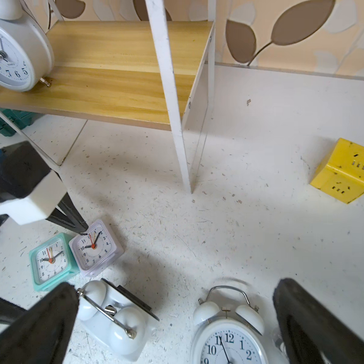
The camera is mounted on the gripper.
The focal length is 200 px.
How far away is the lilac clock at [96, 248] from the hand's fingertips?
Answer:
25.8 cm
